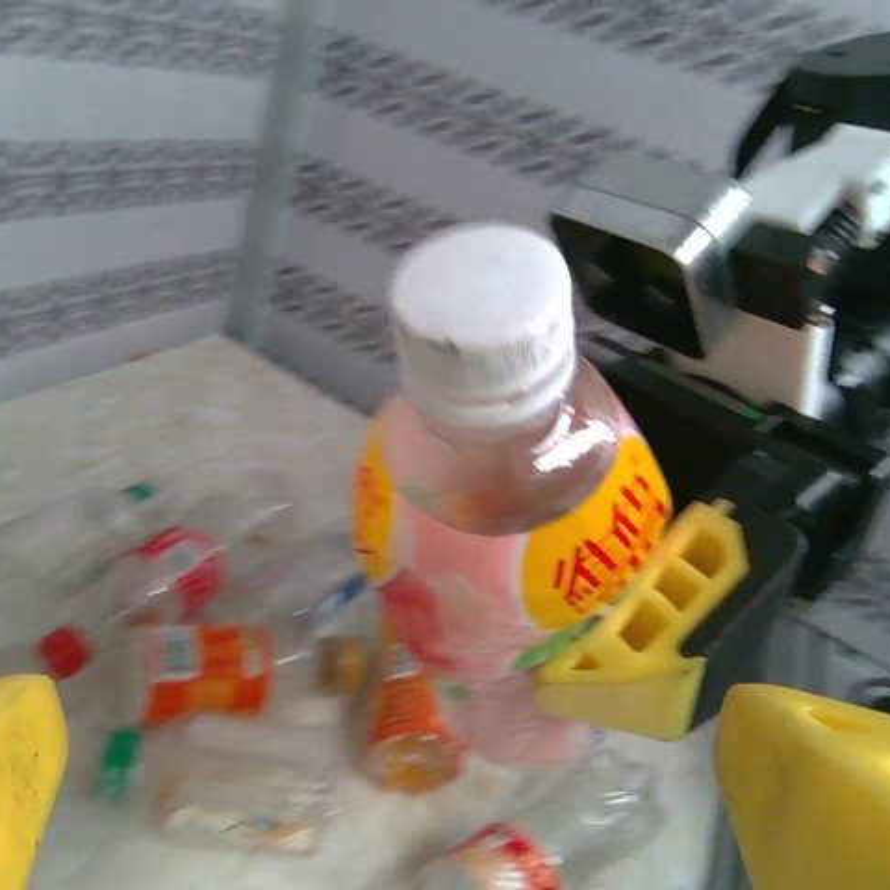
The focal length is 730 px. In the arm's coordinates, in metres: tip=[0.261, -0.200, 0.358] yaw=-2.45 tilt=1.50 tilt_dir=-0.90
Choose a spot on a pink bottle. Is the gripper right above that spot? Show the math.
Pink bottle: at (499, 503)
Spot straight below the gripper: below the picture
Error right in the picture ~ 0.019 m
Error up in the picture ~ 0.048 m
Picture right, in the arm's axes = (cos(yaw), sin(yaw)) = (cos(-2.45), sin(-2.45)) = (-0.770, -0.638)
Picture up, in the arm's axes = (-sin(yaw), cos(yaw)) = (0.638, -0.770)
Move = error right * picture right + error up * picture up = 0.019 * (-0.770, -0.638) + 0.048 * (0.638, -0.770) = (0.016, -0.049) m
Target = tip + move = (0.261, -0.200) + (0.016, -0.049) = (0.277, -0.249) m
Length of the move = sqrt(0.016**2 + (-0.049)**2) = 0.052 m
Lined up (within 0.02 m)? 0.052 >= 0.02, so no
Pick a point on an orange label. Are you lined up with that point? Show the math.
Orange label: at (184, 670)
Spot straight below the gripper: below the picture
Error right in the picture ~ -0.050 m
Error up in the picture ~ 0.247 m
Picture right, in the arm's axes = (cos(yaw), sin(yaw)) = (cos(-2.45), sin(-2.45)) = (-0.770, -0.638)
Picture up, in the arm's axes = (-sin(yaw), cos(yaw)) = (0.638, -0.770)
Move = error right * picture right + error up * picture up = -0.050 * (-0.770, -0.638) + 0.247 * (0.638, -0.770) = (0.196, -0.158) m
Target = tip + move = (0.261, -0.200) + (0.196, -0.158) = (0.457, -0.358) m
Length of the move = sqrt(0.196**2 + (-0.158)**2) = 0.252 m
Lined up (within 0.02 m)? 0.252 >= 0.02, so no
